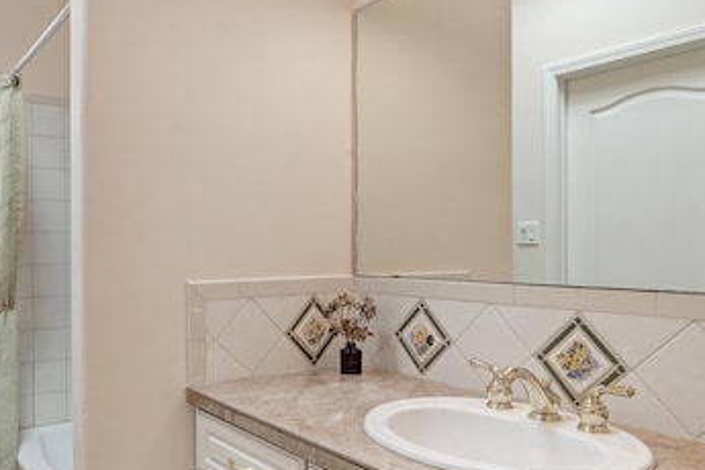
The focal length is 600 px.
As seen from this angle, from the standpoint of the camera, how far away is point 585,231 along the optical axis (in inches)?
55.8

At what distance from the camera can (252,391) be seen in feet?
4.91

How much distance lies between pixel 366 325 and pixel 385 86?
73 cm

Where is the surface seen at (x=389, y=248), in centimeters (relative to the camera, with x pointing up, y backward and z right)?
(-4, -184, 10)

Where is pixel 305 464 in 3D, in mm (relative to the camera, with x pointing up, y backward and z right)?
(-459, -1179, -98)

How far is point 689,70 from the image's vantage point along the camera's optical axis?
1272mm

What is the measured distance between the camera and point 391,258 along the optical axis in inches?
72.1

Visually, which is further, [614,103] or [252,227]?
[252,227]

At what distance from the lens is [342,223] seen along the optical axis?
1.90m

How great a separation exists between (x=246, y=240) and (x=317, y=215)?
0.27 metres

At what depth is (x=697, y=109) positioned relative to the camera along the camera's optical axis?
127cm

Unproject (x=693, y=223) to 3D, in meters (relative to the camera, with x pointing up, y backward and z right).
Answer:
(0.02, -1.26, 0.64)

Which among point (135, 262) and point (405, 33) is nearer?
point (135, 262)

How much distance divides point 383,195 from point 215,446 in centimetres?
88

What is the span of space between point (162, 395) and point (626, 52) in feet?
4.35

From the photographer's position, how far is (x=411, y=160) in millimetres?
1825

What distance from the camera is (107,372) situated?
1.41 metres

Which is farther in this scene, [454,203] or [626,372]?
[454,203]

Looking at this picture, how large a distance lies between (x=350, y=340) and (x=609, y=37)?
3.17 feet

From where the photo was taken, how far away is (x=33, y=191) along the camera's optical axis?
271 cm

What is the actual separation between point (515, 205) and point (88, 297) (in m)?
1.08
